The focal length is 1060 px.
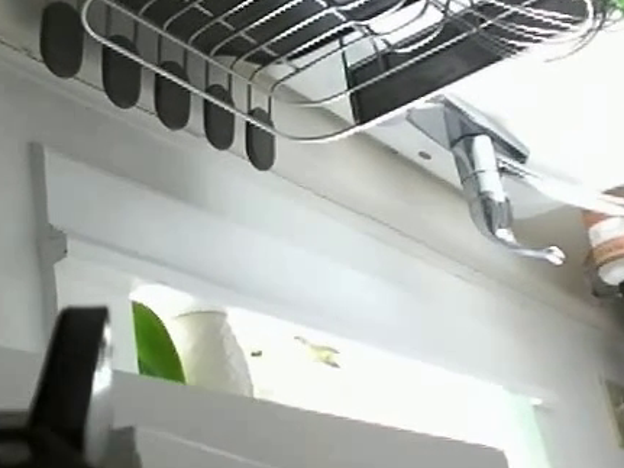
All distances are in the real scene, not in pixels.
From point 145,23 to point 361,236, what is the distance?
447 millimetres

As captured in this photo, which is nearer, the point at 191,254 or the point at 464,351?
the point at 191,254

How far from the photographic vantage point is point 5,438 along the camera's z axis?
114 millimetres

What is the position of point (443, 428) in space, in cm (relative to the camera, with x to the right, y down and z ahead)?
(14.3, 21.6, 120.9)

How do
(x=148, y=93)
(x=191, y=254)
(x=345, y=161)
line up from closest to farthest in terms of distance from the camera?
(x=148, y=93)
(x=191, y=254)
(x=345, y=161)

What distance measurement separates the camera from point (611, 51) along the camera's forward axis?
1101 millimetres

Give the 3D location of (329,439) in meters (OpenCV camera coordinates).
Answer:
(0.005, 0.070, 0.363)

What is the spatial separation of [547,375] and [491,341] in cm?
17.6

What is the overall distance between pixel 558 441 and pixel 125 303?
862 millimetres

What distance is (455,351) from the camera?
1.278 meters

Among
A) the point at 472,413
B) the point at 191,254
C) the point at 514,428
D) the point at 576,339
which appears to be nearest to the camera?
the point at 191,254

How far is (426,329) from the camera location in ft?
4.017

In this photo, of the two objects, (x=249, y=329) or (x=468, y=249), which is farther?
(x=468, y=249)

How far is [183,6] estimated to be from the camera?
2.697 ft

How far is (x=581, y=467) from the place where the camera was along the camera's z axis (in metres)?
1.524

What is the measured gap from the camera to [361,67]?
3.066 feet

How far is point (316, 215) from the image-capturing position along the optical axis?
3.560 ft

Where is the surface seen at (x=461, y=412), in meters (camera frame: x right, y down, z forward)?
(0.170, 0.207, 1.263)

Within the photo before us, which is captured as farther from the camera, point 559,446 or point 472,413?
point 559,446

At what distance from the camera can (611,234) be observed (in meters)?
1.445

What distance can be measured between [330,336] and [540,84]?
34.9 centimetres

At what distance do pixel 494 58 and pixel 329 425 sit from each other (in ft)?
1.817

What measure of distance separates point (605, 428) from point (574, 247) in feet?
0.992
